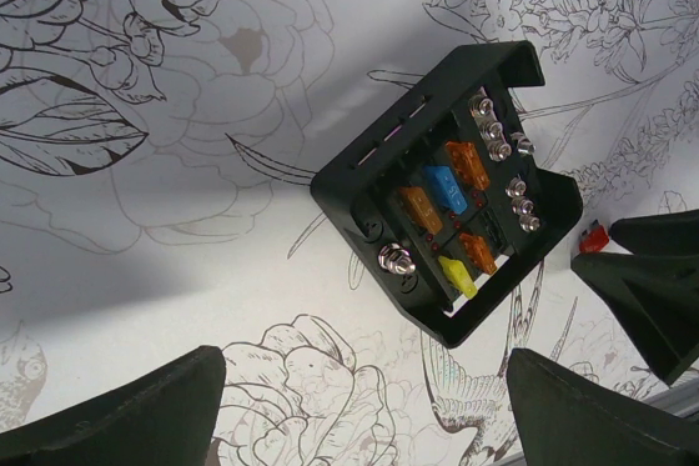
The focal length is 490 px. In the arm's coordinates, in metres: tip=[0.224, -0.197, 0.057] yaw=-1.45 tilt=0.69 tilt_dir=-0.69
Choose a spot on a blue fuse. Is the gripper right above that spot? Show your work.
Blue fuse: pixel (439, 176)
Spot straight below the gripper: (284, 296)
Error right in the image ≈ 0.046 m
Error up in the image ≈ 0.047 m
Image right, in the arm's axes = (cos(yaw), sin(yaw)) = (cos(-1.45), sin(-1.45)) = (0.121, -0.993)
Image up, in the arm's axes = (-sin(yaw), cos(yaw)) = (0.993, 0.121)
Move = error right · image right + error up · image up = 0.046 · (0.121, -0.993) + 0.047 · (0.993, 0.121) = (0.052, -0.040) m
Goal = tip + move = (0.224, -0.197) + (0.052, -0.040) = (0.276, -0.237) m
Length of the move = √(0.052² + (-0.040)²) = 0.066 m
Lined up (within 0.02 m)? 0.066 ≥ 0.02, so no
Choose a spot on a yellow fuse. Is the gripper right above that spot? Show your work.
Yellow fuse: pixel (453, 270)
Spot straight below the gripper: (284, 296)
Error right in the image ≈ 0.056 m
Error up in the image ≈ 0.010 m
Image right, in the arm's axes = (cos(yaw), sin(yaw)) = (cos(-1.45), sin(-1.45)) = (0.121, -0.993)
Image up, in the arm's axes = (-sin(yaw), cos(yaw)) = (0.993, 0.121)
Move = error right · image right + error up · image up = 0.056 · (0.121, -0.993) + 0.010 · (0.993, 0.121) = (0.017, -0.054) m
Goal = tip + move = (0.224, -0.197) + (0.017, -0.054) = (0.241, -0.251) m
Length of the move = √(0.017² + (-0.054)²) = 0.057 m
Lined up (within 0.02 m)? 0.057 ≥ 0.02, so no
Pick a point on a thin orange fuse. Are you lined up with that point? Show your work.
Thin orange fuse: pixel (476, 246)
Spot straight below the gripper: (284, 296)
Error right in the image ≈ 0.067 m
Error up in the image ≈ 0.017 m
Image right, in the arm's axes = (cos(yaw), sin(yaw)) = (cos(-1.45), sin(-1.45)) = (0.121, -0.993)
Image up, in the arm's axes = (-sin(yaw), cos(yaw)) = (0.993, 0.121)
Move = error right · image right + error up · image up = 0.067 · (0.121, -0.993) + 0.017 · (0.993, 0.121) = (0.025, -0.064) m
Goal = tip + move = (0.224, -0.197) + (0.025, -0.064) = (0.249, -0.261) m
Length of the move = √(0.025² + (-0.064)²) = 0.069 m
Lined up (within 0.02 m)? 0.069 ≥ 0.02, so no
